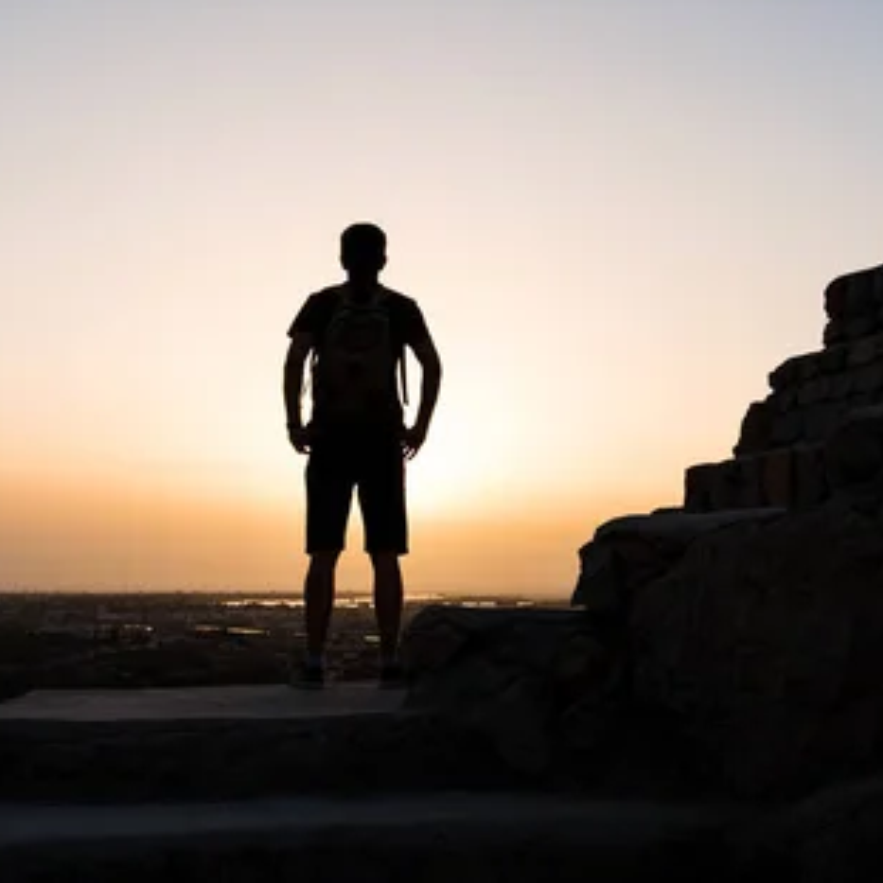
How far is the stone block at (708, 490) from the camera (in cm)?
932.0
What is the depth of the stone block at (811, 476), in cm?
769.1
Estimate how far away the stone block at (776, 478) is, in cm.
824.2
